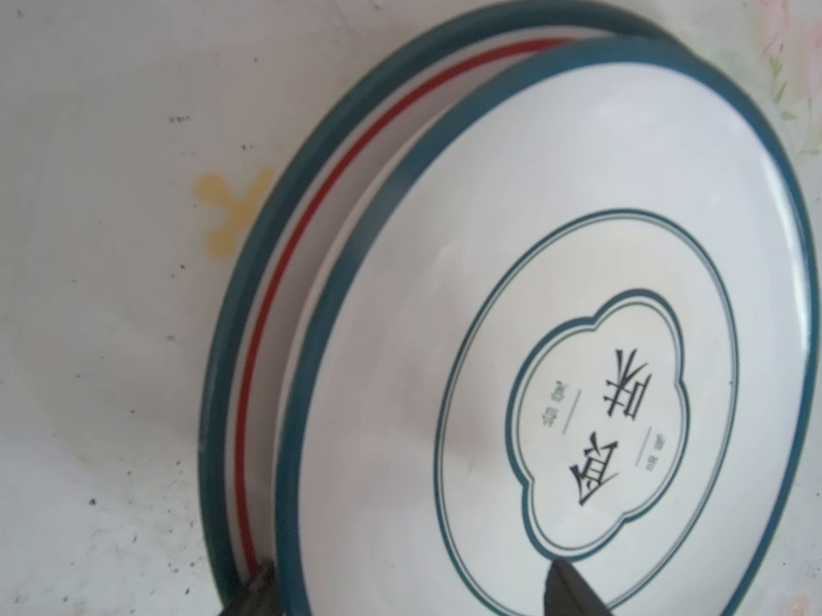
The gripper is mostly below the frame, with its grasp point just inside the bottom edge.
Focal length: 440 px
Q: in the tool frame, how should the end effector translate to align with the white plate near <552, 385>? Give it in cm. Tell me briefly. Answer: 3.9 cm right and 2.2 cm up.
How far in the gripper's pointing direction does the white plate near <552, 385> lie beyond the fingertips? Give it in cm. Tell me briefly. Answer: Around 4.2 cm to go.
